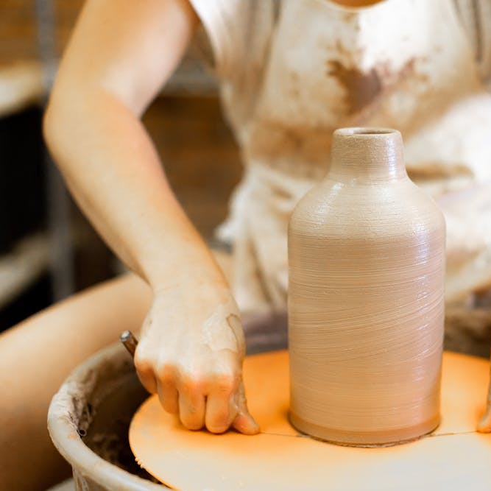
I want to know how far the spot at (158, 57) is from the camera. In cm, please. It's about 114.6 centimeters away.
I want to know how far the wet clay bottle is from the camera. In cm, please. It's about 90.6 centimeters away.
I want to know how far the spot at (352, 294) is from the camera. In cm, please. It's about 90.6 centimeters away.
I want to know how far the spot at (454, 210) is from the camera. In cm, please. It's about 127.2 centimeters away.
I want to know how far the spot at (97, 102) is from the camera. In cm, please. It's about 109.6 centimeters away.
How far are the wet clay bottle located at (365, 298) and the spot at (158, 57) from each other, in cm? The distance is about 37.4 centimeters.
